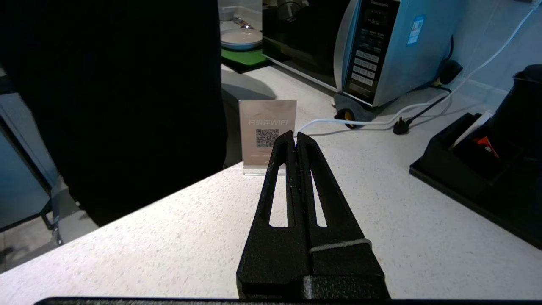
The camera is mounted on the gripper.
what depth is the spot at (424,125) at 70.2 centimeters
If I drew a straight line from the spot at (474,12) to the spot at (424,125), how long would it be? 35.4 centimeters
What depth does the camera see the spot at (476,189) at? 47.3 centimeters
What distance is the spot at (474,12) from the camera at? 74.4 centimeters
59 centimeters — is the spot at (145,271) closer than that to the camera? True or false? true
